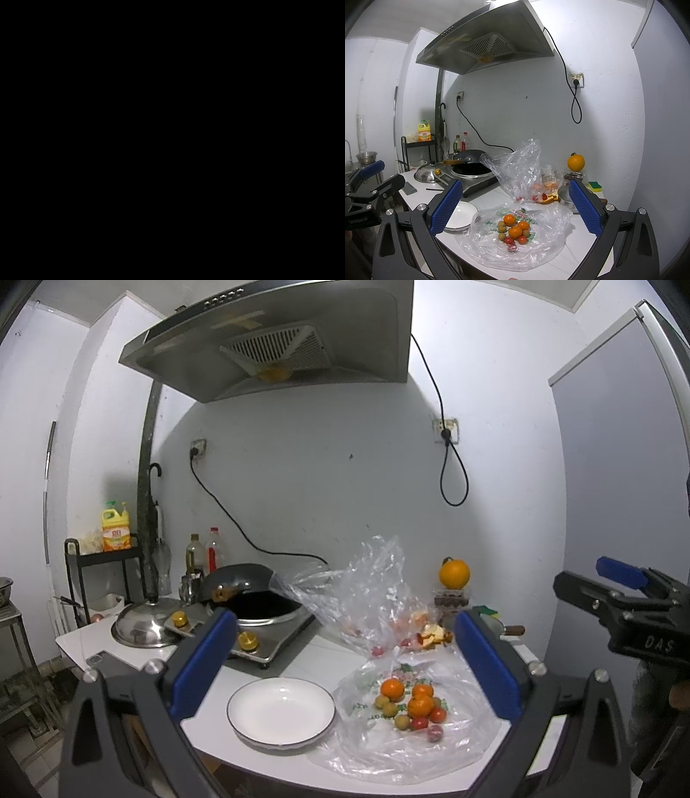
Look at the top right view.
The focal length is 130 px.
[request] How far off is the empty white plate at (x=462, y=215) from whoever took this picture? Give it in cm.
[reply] Maybe 44 cm.
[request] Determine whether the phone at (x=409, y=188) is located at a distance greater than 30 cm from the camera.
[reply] yes
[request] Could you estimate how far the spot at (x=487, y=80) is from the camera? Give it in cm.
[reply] The camera is 100 cm from the spot at (x=487, y=80).
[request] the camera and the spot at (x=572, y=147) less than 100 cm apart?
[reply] yes
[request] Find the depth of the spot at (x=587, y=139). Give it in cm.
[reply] Estimated at 70 cm.
